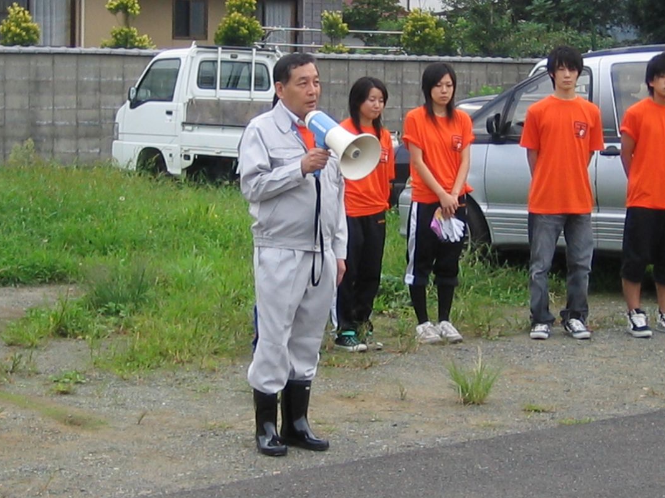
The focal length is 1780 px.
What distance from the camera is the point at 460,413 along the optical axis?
909cm

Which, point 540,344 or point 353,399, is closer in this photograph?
point 353,399

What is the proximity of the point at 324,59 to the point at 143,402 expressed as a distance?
18.6 m

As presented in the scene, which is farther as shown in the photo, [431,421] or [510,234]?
[510,234]

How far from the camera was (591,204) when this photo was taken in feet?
38.0

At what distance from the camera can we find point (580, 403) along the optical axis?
9392mm

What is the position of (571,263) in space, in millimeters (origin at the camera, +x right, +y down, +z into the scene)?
(1561, 98, 11616)

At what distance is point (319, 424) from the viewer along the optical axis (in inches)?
343

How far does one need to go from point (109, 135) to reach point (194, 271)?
13754 millimetres

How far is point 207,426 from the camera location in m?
8.60

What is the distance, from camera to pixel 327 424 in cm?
875

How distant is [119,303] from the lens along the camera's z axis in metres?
12.2

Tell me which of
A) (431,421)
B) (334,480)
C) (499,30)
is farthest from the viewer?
(499,30)

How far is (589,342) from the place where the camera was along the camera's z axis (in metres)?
11.5

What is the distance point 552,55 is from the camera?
11.3m

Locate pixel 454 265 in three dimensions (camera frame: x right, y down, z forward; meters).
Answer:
(0.78, 0.10, 11.35)

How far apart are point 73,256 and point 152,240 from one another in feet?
3.18

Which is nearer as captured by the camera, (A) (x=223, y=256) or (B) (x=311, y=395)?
(B) (x=311, y=395)

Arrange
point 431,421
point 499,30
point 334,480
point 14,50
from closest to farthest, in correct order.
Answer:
point 334,480
point 431,421
point 14,50
point 499,30

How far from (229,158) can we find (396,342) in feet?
33.7

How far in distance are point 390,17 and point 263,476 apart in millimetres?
43421

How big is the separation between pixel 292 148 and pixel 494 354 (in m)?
3.75

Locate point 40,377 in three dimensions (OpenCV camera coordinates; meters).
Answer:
(-1.64, 0.72, 9.97)
